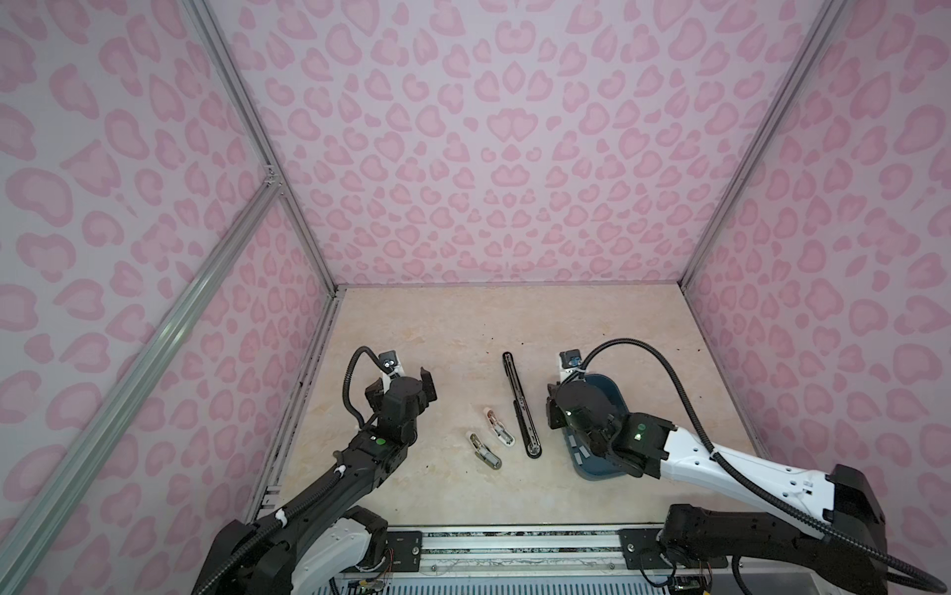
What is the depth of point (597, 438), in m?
0.581
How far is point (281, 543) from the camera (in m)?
0.422
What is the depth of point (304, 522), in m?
0.458
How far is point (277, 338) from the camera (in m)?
0.987
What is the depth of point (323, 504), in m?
0.489
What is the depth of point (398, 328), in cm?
112.8
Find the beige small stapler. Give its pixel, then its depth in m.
(480, 448), 0.865 m
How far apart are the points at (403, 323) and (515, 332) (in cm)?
34.4
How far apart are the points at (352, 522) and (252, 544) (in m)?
0.261
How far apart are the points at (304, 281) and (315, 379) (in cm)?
30.8
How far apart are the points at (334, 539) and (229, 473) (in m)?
0.389
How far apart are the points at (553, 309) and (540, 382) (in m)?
0.268
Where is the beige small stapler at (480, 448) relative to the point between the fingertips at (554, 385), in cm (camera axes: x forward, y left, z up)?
8.3, 15.8, -16.5
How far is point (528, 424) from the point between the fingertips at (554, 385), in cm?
16.8
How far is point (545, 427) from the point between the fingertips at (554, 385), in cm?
18.9
